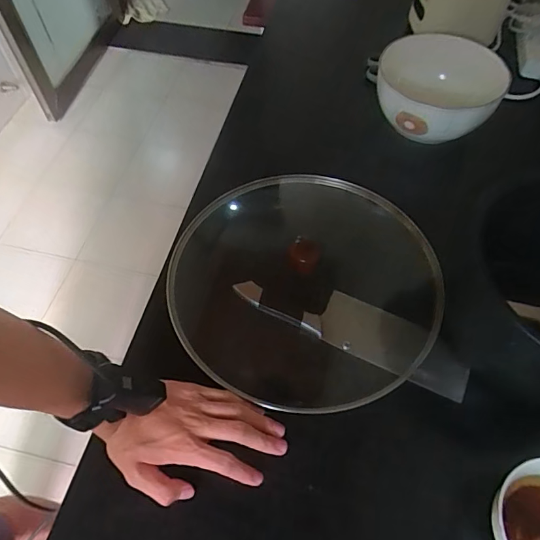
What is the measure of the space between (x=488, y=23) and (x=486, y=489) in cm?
80.3

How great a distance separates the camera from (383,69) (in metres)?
0.708

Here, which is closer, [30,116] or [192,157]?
[30,116]

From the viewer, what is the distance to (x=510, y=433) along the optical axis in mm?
454

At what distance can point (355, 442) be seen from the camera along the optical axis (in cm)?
44.4

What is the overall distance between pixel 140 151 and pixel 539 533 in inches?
74.68

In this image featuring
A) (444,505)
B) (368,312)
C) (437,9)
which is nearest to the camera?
(444,505)

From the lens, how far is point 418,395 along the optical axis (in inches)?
18.79

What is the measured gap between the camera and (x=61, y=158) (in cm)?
173.5

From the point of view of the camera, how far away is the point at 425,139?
0.649 metres

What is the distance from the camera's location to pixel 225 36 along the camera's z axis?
1.979 m

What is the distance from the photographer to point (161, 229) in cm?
169.3

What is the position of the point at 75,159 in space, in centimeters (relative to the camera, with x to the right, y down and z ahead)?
(-79.4, -45.3, 175.8)

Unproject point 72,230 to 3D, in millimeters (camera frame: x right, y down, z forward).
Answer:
(-786, -158, 1716)

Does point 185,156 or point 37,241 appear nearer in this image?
point 37,241

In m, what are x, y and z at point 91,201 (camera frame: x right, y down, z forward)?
(-0.723, -0.276, 1.740)

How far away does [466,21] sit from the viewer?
80.4cm

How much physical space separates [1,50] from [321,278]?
5.404ft

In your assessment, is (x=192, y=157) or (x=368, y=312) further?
(x=192, y=157)

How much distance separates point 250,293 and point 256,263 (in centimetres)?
16.8

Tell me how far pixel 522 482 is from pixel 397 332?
0.183 metres

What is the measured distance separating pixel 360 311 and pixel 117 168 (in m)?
1.594

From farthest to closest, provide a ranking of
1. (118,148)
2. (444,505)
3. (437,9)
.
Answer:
(118,148) > (437,9) > (444,505)
